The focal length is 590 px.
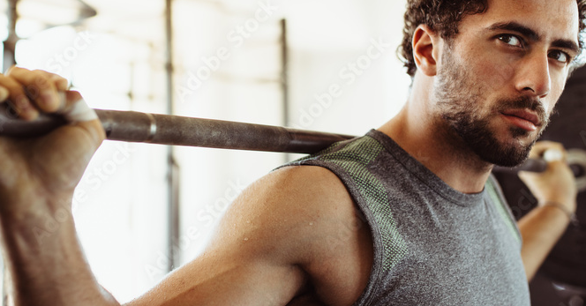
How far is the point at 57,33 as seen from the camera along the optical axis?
376 cm

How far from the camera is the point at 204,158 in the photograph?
491 centimetres

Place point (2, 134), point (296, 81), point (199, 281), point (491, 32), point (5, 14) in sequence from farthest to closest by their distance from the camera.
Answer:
point (296, 81)
point (5, 14)
point (491, 32)
point (199, 281)
point (2, 134)

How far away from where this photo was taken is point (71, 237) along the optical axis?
0.61 m

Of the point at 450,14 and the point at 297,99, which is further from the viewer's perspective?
the point at 297,99

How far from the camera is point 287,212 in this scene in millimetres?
859

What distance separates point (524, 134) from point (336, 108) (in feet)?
16.6

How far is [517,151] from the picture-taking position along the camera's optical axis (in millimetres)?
1173

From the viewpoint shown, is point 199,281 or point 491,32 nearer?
point 199,281

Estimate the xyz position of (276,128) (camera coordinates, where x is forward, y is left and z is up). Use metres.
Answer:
(0.95, 0.03, 0.04)

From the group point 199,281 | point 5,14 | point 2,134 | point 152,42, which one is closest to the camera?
point 2,134

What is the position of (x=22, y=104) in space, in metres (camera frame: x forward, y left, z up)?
(0.54, 0.25, 0.05)

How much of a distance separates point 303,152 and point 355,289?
0.98 ft

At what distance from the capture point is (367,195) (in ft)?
3.22

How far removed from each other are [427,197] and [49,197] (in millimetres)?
738

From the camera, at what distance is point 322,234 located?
2.86ft

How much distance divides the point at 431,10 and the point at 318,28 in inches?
179

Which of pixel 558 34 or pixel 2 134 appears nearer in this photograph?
pixel 2 134

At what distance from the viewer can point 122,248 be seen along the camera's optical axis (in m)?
4.36

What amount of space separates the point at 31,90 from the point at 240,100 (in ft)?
15.4

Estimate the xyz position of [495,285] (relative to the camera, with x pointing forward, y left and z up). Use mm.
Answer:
(1158, -395, -259)

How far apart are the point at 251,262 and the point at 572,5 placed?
0.88 meters

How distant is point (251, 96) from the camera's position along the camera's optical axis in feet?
17.5
